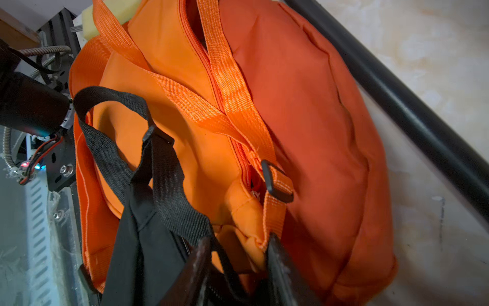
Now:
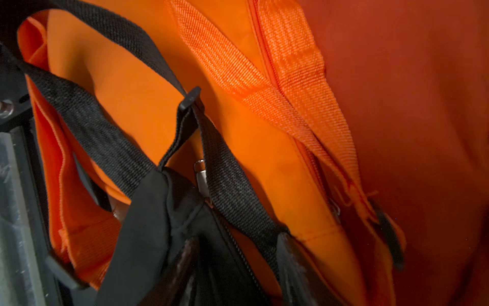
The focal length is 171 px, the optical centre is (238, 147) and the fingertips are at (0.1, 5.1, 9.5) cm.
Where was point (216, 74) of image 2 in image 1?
[190, 115]
